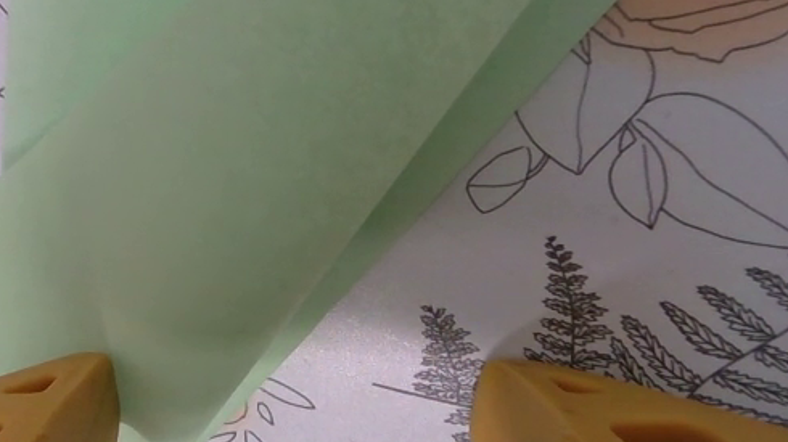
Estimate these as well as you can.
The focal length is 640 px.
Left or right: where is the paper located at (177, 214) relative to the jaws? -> Left
